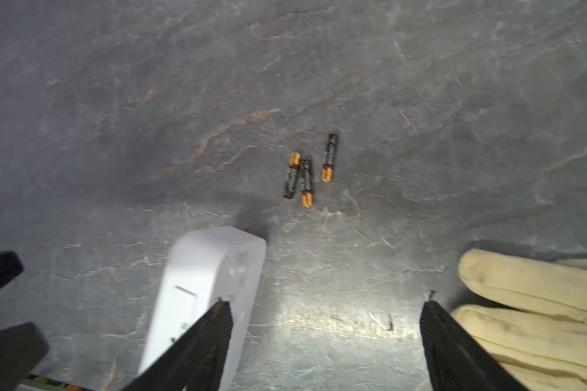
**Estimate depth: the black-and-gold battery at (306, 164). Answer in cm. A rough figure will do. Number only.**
24

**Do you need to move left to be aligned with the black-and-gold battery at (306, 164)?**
Yes

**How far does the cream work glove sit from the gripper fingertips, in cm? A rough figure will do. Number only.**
19

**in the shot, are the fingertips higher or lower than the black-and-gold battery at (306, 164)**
Lower

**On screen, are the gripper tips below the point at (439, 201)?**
Yes

